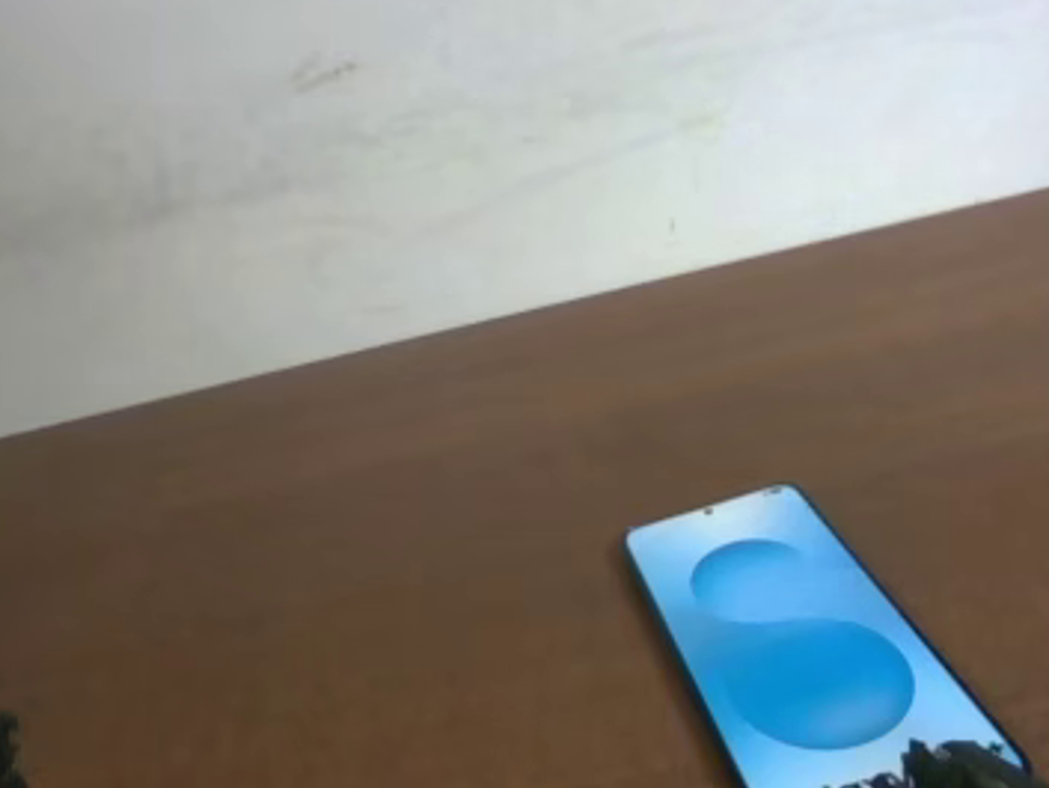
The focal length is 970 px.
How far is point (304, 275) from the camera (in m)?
0.614
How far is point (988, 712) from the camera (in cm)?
28.8
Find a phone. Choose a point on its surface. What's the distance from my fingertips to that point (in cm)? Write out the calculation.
Where the fingertips would meet: pixel (468, 786), depth ~ 9.5 cm
Phone: pixel (821, 679), depth ~ 31.0 cm
Forward = object depth - fingertip depth = 31.0 - 9.5 = 21.5 cm
Right of the fingertips ~ 11.2 cm
Down from the fingertips ~ 4.2 cm
Total distance = sqrt(forward**2 + right**2 + down**2) = sqrt(21.5**2 + 11.2**2 + 4.2**2) = 24.6 cm
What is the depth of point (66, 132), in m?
0.561
